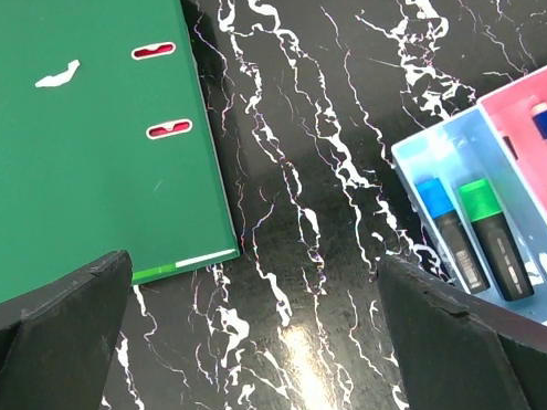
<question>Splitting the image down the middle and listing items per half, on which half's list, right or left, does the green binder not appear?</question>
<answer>right</answer>
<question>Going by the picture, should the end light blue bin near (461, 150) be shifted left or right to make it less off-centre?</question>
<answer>left</answer>
